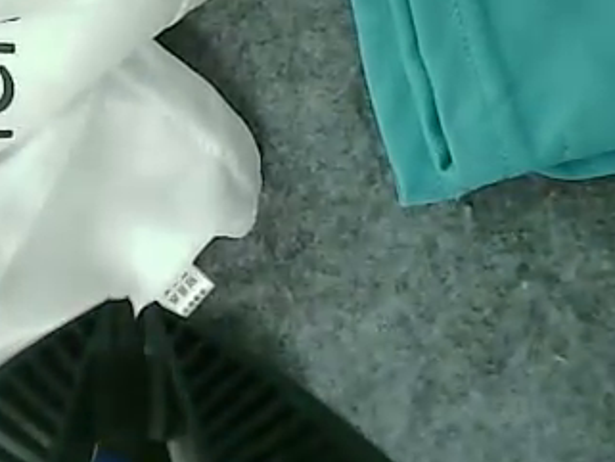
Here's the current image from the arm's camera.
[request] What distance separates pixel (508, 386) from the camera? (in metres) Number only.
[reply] 0.251
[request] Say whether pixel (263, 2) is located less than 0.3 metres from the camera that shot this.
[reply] Yes
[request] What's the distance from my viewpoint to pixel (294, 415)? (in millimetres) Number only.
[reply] 109
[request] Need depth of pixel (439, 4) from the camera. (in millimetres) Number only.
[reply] 204
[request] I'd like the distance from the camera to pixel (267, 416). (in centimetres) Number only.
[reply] 10.9
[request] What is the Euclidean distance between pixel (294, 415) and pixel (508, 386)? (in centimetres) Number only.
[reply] 15.4
